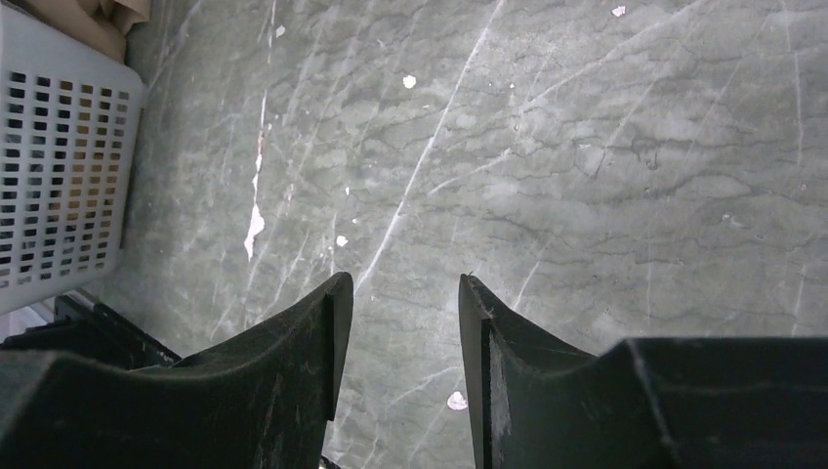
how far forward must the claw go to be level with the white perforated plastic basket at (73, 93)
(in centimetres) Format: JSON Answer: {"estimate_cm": 19.2}
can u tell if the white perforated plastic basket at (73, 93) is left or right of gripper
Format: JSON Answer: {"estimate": "left"}
